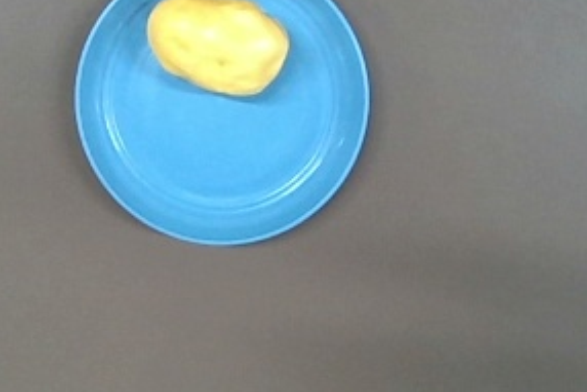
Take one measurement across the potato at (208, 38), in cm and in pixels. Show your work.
Real size ≈ 8.8 cm
Edges: (149, 18), (281, 63)
Apparent size = √((281 - 149)² + (63 - 18)²) = 139 px
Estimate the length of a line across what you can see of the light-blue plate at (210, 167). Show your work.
Real size ≈ 19.8 cm
Edges: (76, 97), (368, 97)
Apparent size = 368 - 76 = 292 px
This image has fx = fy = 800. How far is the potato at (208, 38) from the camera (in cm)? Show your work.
Distance from the camera = focal length × real size / apparent size = 800 × 8.8 / 139 = 50.6 cm
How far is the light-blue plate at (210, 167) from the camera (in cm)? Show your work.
Distance from the camera = focal length × real size / apparent size = 800 × 19.8 / 292 = 54.2 cm
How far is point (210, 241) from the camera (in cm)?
55.2
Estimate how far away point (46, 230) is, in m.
0.578
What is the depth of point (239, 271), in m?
0.578
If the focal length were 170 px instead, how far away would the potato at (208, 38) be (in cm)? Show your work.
Distance from the camera = focal length × real size / apparent size = 170 × 8.8 / 139 = 10.8 cm
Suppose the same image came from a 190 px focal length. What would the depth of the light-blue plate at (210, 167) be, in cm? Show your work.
Distance from the camera = focal length × real size / apparent size = 190 × 19.8 / 292 = 12.9 cm
